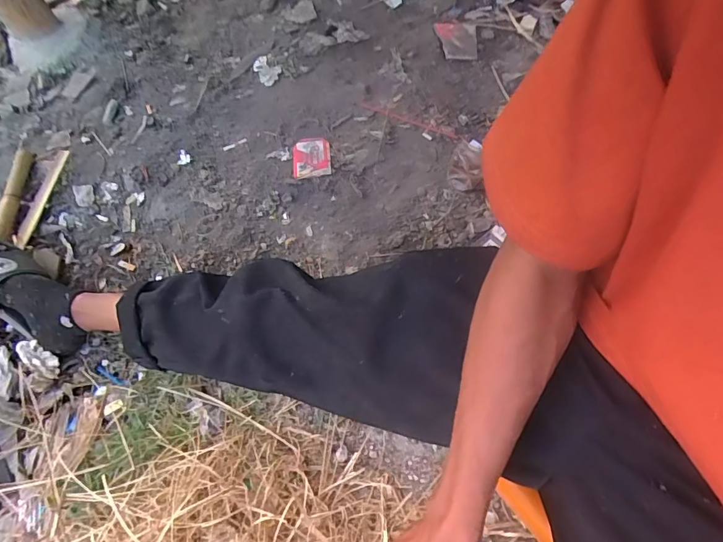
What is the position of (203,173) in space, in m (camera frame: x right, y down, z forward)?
(-0.333, -0.206, 0.896)

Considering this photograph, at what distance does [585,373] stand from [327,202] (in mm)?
599

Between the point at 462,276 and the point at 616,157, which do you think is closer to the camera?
the point at 616,157

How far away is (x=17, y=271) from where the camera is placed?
2.347 ft

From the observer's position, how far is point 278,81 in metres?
1.02

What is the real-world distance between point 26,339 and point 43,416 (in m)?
0.14

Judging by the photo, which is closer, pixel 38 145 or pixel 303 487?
pixel 303 487

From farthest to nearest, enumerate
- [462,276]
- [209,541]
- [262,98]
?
[262,98]
[209,541]
[462,276]

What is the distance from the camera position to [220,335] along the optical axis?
1.763 ft

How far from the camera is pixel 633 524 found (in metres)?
0.28

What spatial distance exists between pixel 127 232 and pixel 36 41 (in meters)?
0.88

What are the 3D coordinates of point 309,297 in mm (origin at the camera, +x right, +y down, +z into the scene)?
(-57, 29, 464)

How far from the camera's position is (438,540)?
315 mm

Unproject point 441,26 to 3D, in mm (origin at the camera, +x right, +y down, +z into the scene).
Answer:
(187, -570, 988)

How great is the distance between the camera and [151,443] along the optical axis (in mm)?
630

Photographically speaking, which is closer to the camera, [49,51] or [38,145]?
[38,145]

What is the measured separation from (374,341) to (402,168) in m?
0.52

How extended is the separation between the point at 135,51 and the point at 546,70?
1412 mm

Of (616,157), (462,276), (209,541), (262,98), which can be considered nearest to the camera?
(616,157)

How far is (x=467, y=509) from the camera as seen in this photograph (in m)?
0.31

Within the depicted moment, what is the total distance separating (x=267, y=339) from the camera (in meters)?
0.51

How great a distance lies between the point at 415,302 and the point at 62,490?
60.6 cm

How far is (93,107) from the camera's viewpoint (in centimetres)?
106.2
